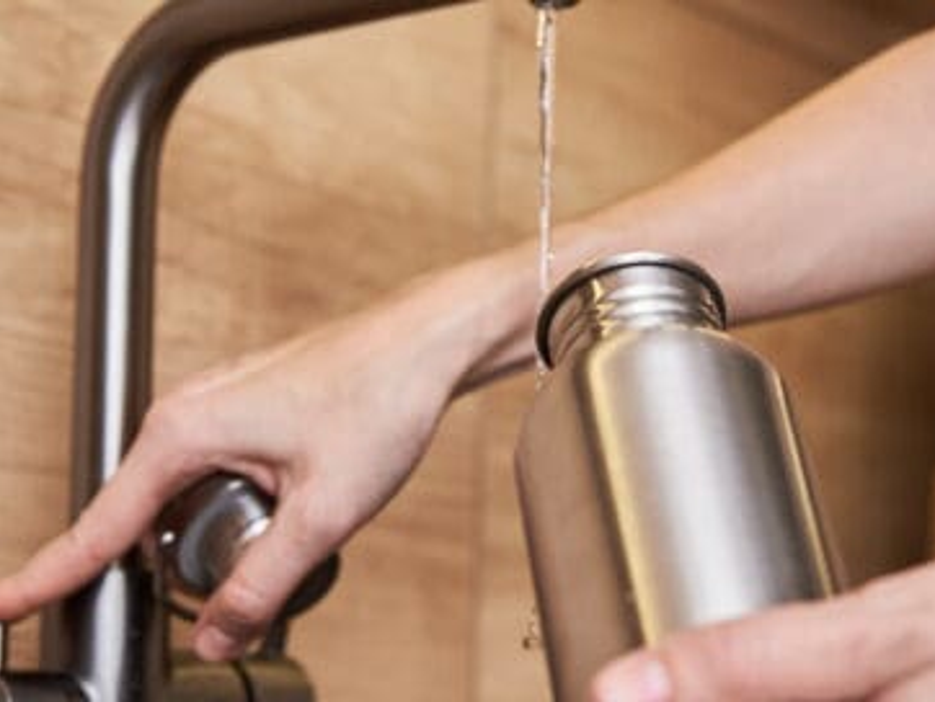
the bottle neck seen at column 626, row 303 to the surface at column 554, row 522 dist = 2.5 inches
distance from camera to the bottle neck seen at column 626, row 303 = 37.5 inches
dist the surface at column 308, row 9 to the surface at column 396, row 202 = 13.8 inches
